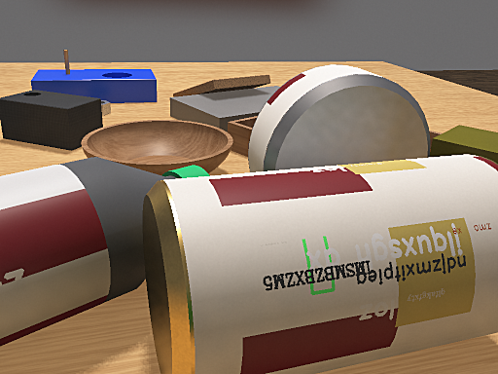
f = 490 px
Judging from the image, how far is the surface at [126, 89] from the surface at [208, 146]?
206 mm.
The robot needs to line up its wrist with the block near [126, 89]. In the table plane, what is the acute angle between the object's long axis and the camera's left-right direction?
15°.
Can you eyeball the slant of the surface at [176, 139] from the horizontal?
47°.
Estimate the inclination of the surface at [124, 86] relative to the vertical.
0°.
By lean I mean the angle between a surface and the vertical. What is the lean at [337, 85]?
42°.
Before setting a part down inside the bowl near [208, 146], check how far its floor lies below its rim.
20 mm.
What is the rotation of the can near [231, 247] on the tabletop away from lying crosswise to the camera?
18°.
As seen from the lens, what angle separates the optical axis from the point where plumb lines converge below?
67°.
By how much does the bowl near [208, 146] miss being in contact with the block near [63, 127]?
40 mm.
